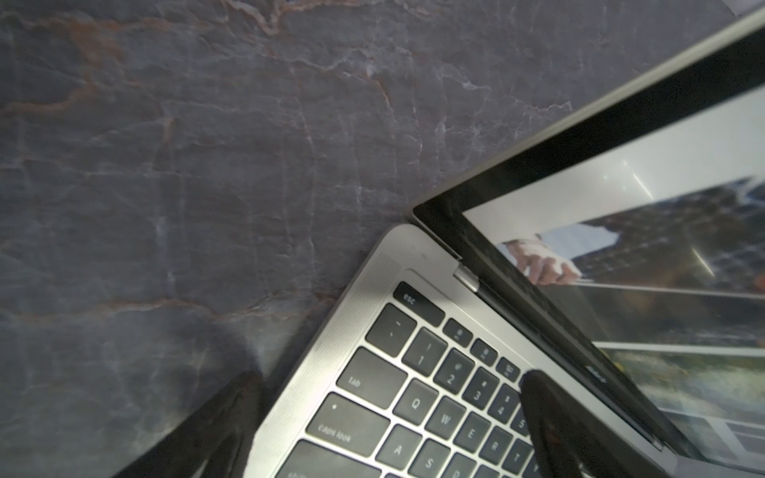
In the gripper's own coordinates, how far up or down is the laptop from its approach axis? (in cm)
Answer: 6.5 centimeters up
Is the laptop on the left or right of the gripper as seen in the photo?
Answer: Right
